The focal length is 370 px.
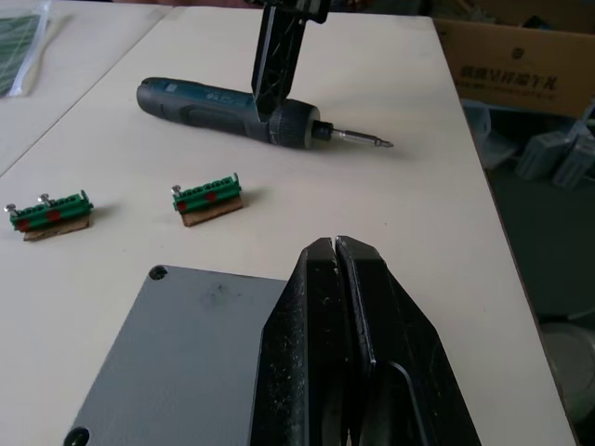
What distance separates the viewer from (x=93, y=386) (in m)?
0.13

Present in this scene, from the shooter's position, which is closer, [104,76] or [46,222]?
[46,222]

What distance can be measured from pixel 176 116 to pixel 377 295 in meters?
0.31

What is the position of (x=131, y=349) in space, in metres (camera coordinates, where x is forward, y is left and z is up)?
(0.139, 0.064, -0.049)

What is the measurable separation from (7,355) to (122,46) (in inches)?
15.87

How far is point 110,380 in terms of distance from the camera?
13.2 cm

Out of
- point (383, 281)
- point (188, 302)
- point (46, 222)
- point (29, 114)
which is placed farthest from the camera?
point (29, 114)

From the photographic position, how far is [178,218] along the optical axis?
0.855 ft

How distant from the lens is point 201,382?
5.17 inches

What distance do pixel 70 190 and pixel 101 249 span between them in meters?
0.07

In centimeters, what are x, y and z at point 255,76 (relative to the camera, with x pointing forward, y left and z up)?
(25.8, 3.0, 10.3)

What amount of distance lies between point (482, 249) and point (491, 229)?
0.02 m

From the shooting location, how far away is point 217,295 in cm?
15.5

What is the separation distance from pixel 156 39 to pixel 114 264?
36.6cm

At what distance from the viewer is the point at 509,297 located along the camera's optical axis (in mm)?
218

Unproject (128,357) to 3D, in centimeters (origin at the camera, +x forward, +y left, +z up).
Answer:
(13.7, 6.4, -5.1)

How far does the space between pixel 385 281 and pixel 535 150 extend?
4.705 feet

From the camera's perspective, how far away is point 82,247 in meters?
0.24

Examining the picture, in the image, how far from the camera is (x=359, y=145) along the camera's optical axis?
0.32 m

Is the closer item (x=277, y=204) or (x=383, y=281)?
(x=383, y=281)

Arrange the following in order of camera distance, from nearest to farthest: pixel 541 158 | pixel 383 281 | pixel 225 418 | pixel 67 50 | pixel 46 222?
pixel 383 281, pixel 225 418, pixel 46 222, pixel 67 50, pixel 541 158

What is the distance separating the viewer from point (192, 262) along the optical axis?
9.28 inches

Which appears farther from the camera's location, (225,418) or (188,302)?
(188,302)
